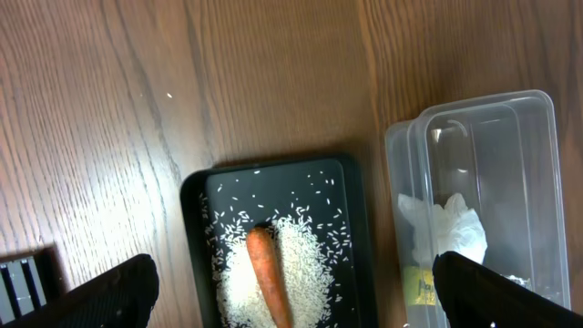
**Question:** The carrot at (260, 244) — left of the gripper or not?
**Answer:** yes

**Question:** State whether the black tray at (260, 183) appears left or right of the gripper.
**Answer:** left

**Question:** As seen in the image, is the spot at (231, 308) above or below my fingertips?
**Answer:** below

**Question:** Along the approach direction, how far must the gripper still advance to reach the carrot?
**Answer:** 0.177 metres

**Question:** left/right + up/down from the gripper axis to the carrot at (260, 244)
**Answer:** left: 0.036 metres and down: 0.145 metres

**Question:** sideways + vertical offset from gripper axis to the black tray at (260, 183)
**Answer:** left: 0.038 metres and down: 0.096 metres

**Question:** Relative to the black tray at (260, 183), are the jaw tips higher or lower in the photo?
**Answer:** lower

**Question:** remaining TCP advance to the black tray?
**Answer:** 0.222 metres

